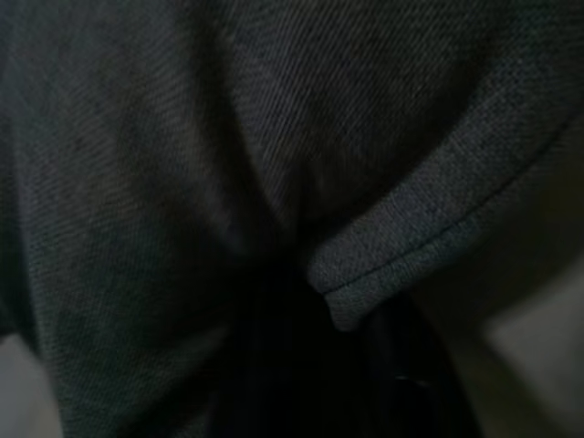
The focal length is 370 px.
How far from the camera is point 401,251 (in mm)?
63

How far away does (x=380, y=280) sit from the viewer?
0.218ft

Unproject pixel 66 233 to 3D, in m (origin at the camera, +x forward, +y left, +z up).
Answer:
(0.061, 0.037, -0.003)

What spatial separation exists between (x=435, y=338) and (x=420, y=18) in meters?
0.05

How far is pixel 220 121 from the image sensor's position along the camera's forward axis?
0.06 metres

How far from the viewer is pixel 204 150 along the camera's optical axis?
2.16 inches

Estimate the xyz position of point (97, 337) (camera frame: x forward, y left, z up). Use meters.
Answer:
(0.069, 0.036, -0.023)

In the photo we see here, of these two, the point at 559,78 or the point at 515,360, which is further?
the point at 515,360

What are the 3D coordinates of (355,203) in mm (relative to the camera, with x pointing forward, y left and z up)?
(65, -11, 2)

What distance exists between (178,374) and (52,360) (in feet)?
0.08

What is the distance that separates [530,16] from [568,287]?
0.184ft

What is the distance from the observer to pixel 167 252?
61 millimetres

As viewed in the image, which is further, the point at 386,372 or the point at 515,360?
the point at 515,360

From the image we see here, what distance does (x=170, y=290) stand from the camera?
0.07m

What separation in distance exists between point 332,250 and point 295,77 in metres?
0.03

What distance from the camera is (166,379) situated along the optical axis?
75mm

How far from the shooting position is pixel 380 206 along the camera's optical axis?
63mm

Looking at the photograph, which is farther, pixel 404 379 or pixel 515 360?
pixel 515 360

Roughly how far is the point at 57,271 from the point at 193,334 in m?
0.03

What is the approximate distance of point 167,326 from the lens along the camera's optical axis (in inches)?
2.77

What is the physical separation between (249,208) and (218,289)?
0.02m
